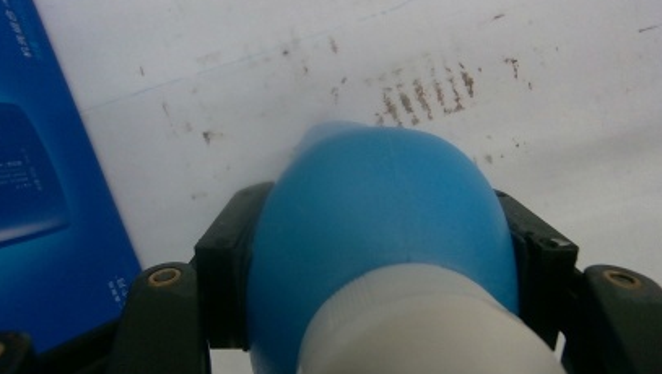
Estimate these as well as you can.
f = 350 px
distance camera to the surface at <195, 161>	24.0 cm
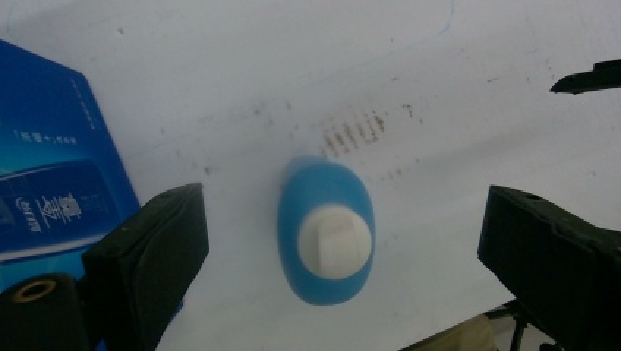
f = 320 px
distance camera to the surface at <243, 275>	32.8 cm
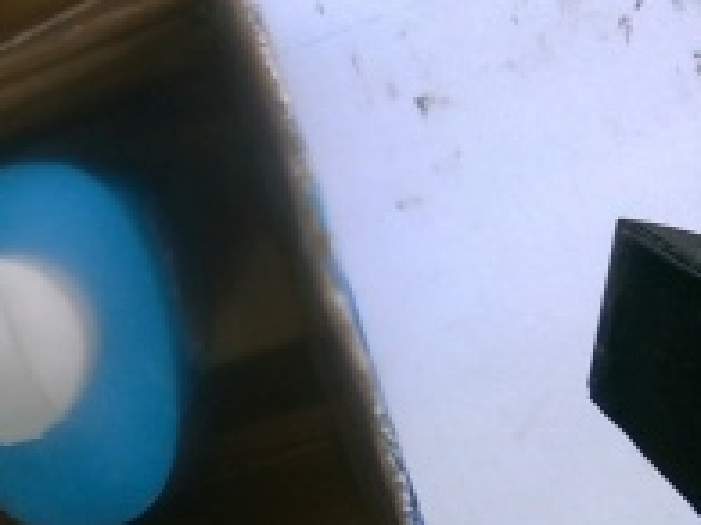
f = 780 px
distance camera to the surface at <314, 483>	30.0 cm
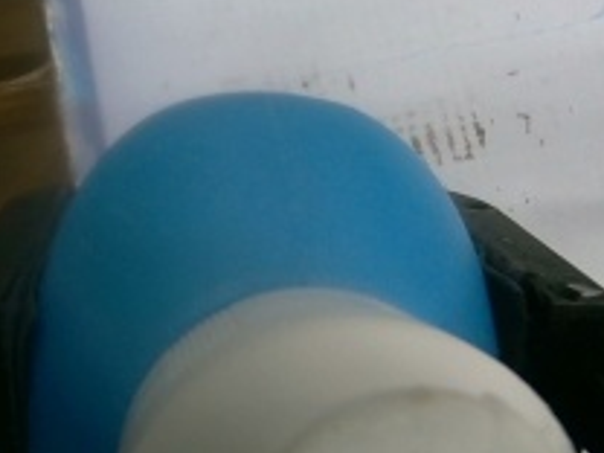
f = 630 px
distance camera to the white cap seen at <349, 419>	5.4 cm
